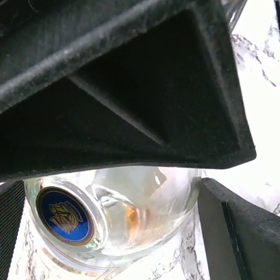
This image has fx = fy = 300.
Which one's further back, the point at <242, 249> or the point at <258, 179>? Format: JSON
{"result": "point at <258, 179>"}
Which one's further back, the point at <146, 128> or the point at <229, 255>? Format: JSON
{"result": "point at <229, 255>"}
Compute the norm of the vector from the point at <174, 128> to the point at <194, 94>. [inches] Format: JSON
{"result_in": 0.6}
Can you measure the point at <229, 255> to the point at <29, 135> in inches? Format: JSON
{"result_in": 3.1}
